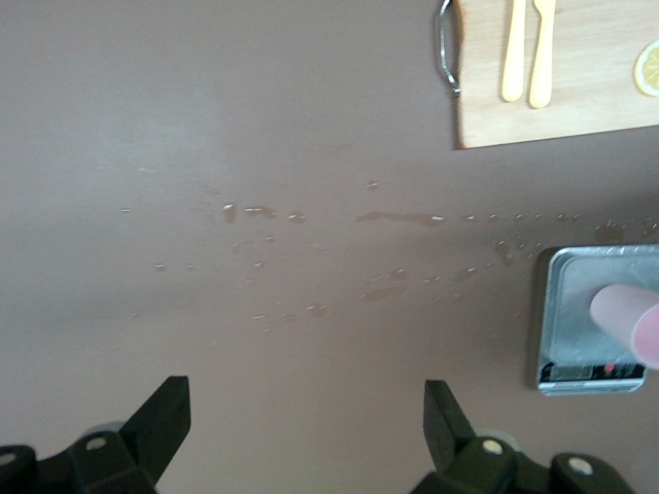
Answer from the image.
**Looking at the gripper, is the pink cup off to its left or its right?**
right

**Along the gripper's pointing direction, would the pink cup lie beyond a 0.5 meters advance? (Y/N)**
N

